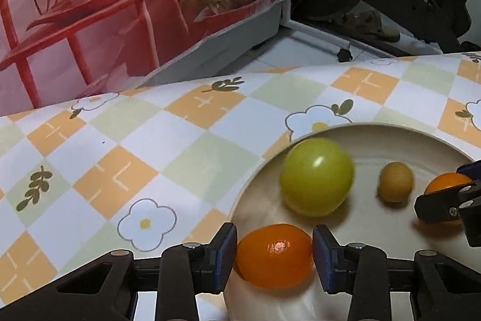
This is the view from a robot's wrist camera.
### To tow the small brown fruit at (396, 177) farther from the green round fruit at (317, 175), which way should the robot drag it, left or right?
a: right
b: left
a

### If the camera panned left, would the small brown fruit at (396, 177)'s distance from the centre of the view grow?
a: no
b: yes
b

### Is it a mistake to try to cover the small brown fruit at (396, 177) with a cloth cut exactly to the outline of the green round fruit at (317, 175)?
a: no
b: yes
a

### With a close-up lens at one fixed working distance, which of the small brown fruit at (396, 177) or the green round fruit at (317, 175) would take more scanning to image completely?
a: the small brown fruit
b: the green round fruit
b

